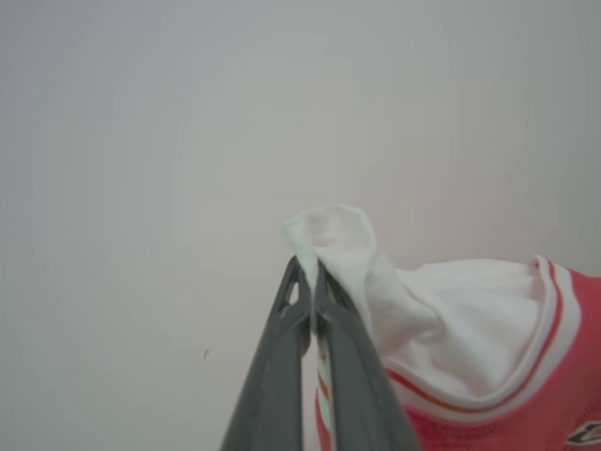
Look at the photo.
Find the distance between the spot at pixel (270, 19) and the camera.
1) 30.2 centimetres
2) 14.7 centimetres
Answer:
1
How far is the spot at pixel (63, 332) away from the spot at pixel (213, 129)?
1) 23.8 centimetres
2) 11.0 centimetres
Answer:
1
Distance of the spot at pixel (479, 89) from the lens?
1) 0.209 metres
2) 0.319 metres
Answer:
2
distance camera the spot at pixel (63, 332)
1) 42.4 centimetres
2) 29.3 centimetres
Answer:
2
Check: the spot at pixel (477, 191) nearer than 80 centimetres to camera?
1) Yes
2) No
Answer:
1
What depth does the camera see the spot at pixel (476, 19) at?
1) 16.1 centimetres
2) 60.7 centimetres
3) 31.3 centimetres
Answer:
3
